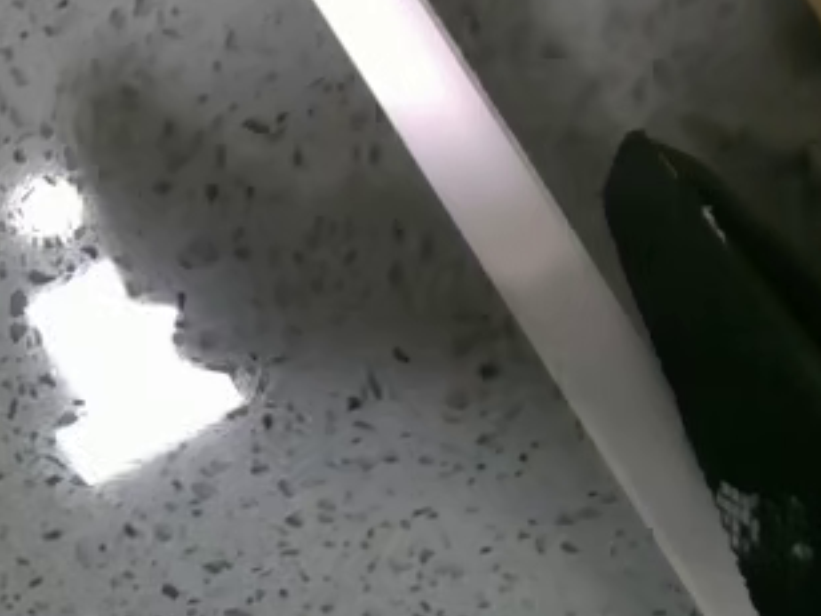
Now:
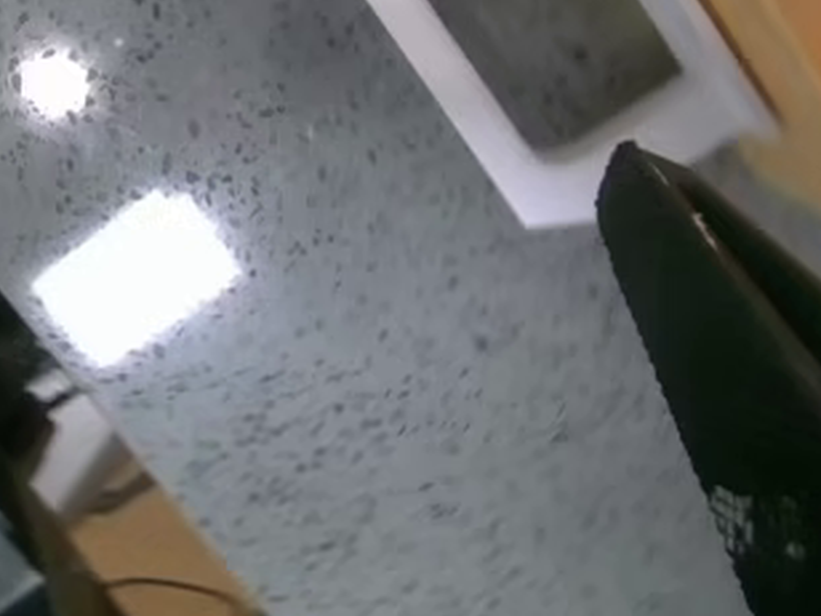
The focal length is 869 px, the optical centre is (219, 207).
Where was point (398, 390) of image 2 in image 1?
out of view
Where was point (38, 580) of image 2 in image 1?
out of view
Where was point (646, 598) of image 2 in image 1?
out of view
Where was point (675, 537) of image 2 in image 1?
out of view
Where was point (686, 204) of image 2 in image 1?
on the gripper
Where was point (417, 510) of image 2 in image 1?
out of view
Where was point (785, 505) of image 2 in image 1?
on the gripper
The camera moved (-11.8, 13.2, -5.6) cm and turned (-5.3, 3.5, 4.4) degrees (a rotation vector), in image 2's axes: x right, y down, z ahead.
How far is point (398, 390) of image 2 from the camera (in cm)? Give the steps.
Same point in image 1: out of view, so can't triangulate
Depth ≈ 26.1 cm
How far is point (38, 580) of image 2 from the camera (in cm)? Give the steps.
Same point in image 1: out of view, so can't triangulate
Depth ≈ 34.7 cm
